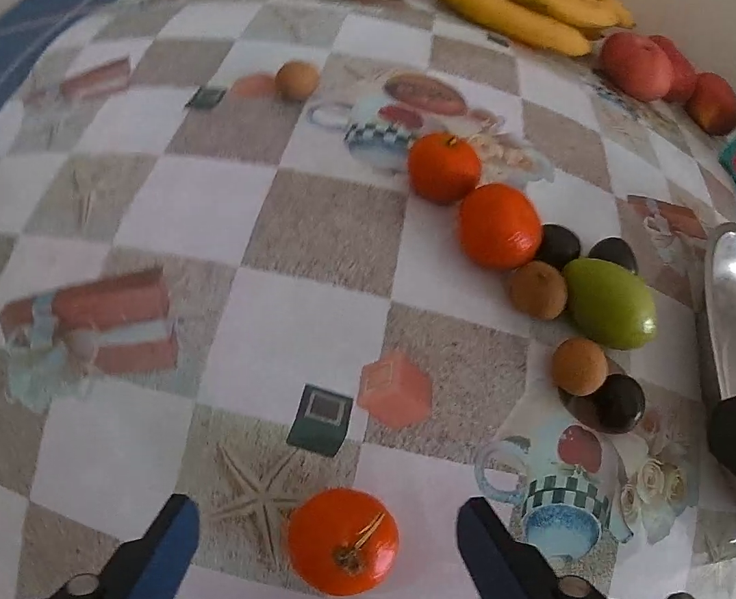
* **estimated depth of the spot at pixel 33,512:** 12 cm
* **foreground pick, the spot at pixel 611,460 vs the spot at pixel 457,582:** the spot at pixel 457,582
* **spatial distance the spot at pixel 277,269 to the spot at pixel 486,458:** 12 cm
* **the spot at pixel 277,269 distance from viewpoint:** 18 cm
